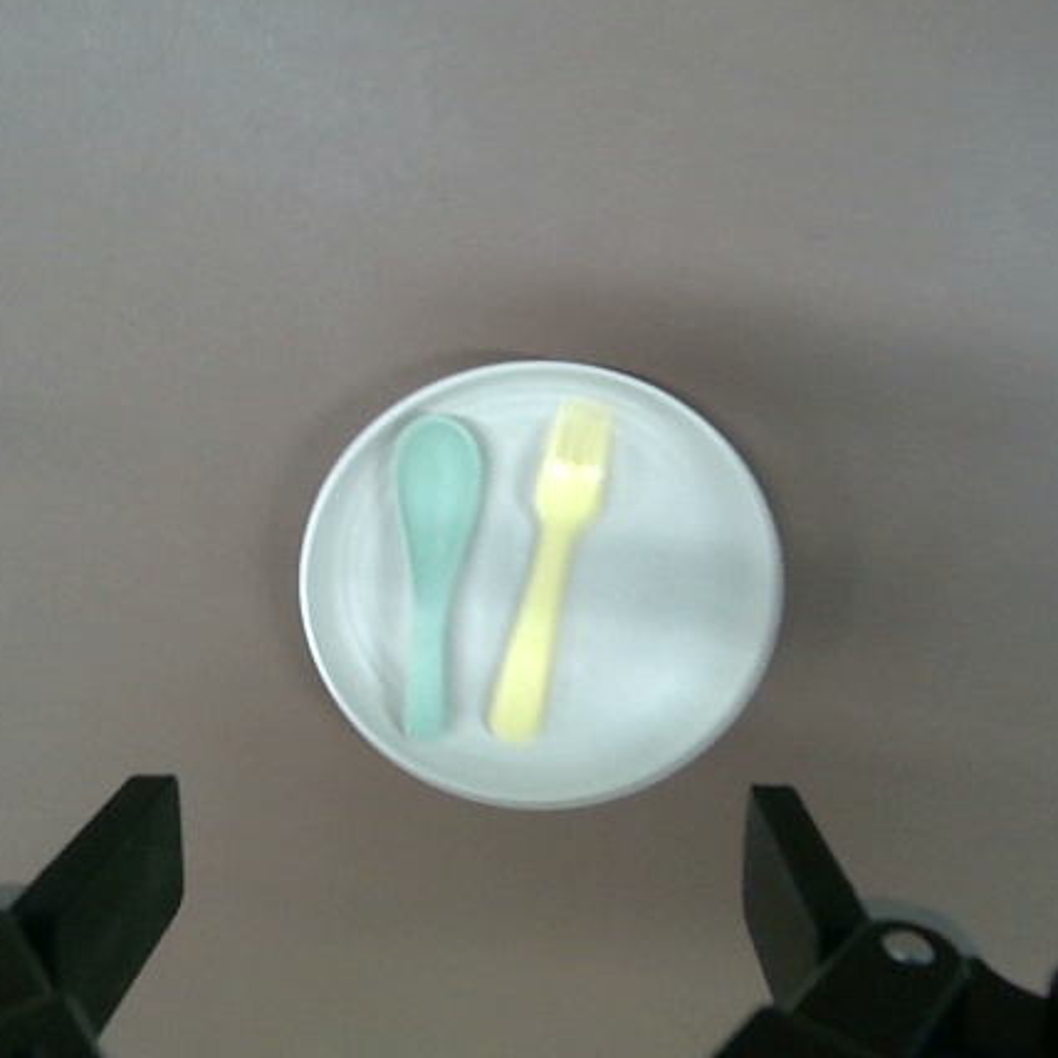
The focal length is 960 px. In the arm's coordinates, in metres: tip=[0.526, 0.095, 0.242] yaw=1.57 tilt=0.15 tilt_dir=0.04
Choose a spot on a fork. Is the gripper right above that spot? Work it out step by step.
Fork: at (569, 490)
Going straight down, the gripper lands at: (496, 482)
Gap right in the picture ≈ 0.031 m
Gap up in the picture ≈ -0.003 m
Picture right, in the arm's axes = (cos(yaw), sin(yaw)) = (cos(1.57), sin(1.57)) = (0.001, 1.000)
Picture up, in the arm's axes = (-sin(yaw), cos(yaw)) = (-1.000, 0.001)
Move = gap right × picture right + gap up × picture up = 0.031 × (0.001, 1.000) + (-0.003) × (-1.000, 0.001) = (0.003, 0.031) m
Target = tip + move = (0.526, 0.095) + (0.003, 0.031) = (0.529, 0.126) m
Distance to move = √(0.003² + 0.031²) = 0.031 m
Lined up (within 0.02 m)? 0.031 ≥ 0.02, so no
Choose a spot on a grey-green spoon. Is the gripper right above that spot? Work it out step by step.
Grey-green spoon: at (436, 453)
Going straight down, the gripper lands at: (496, 482)
Gap right in the picture ≈ -0.024 m
Gap up in the picture ≈ 0.015 m
Picture right, in the arm's axes = (cos(yaw), sin(yaw)) = (cos(1.57), sin(1.57)) = (0.001, 1.000)
Picture up, in the arm's axes = (-sin(yaw), cos(yaw)) = (-1.000, 0.001)
Move = gap right × picture right + gap up × picture up = -0.024 × (0.001, 1.000) + 0.015 × (-1.000, 0.001) = (-0.015, -0.024) m
Target = tip + move = (0.526, 0.095) + (-0.015, -0.024) = (0.511, 0.071) m
Distance to move = √((-0.015)² + (-0.024)²) = 0.028 m
Lined up (within 0.02 m)? 0.028 ≥ 0.02, so no
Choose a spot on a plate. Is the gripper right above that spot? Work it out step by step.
Plate: at (673, 589)
Going straight down, the gripper lands at: (496, 482)
Gap right in the picture ≈ 0.077 m
Gap up in the picture ≈ -0.051 m
Picture right, in the arm's axes = (cos(yaw), sin(yaw)) = (cos(1.57), sin(1.57)) = (0.001, 1.000)
Picture up, in the arm's axes = (-sin(yaw), cos(yaw)) = (-1.000, 0.001)
Move = gap right × picture right + gap up × picture up = 0.077 × (0.001, 1.000) + (-0.051) × (-1.000, 0.001) = (0.051, 0.077) m
Target = tip + move = (0.526, 0.095) + (0.051, 0.077) = (0.577, 0.172) m
Distance to move = √(0.051² + 0.077²) = 0.092 m
Lined up (within 0.02 m)? 0.092 ≥ 0.02, so no
